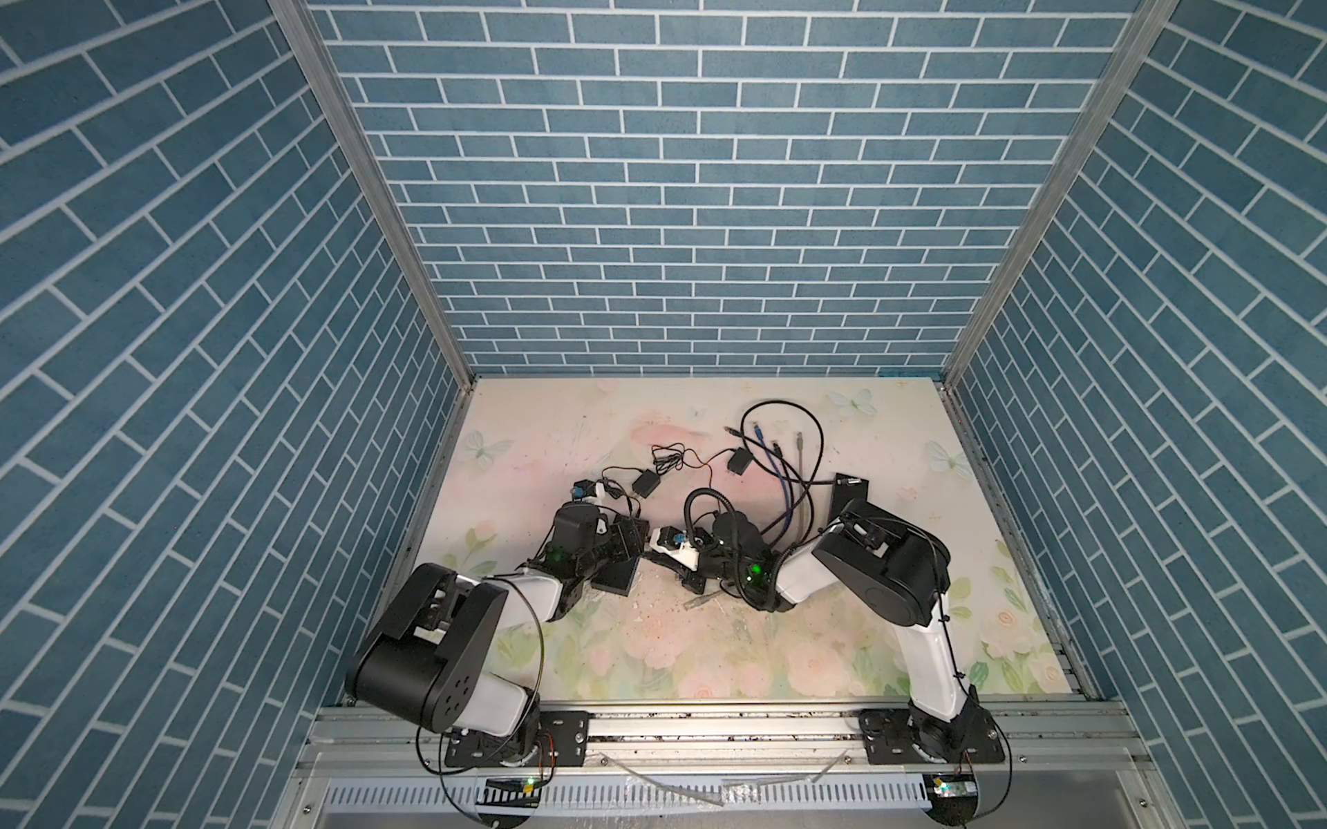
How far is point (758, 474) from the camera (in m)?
1.07
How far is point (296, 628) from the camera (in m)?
0.73
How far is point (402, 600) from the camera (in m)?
0.48
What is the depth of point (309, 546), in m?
0.76
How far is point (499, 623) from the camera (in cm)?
49.6
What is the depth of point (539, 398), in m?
1.21
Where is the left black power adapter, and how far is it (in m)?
(648, 482), 1.030 m
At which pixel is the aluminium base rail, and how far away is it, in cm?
(585, 765), 73.3 cm
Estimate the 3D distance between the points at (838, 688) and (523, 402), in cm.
87.5
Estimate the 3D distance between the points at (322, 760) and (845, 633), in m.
0.82
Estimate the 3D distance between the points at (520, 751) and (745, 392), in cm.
83.0
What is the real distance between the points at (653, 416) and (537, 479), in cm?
28.8
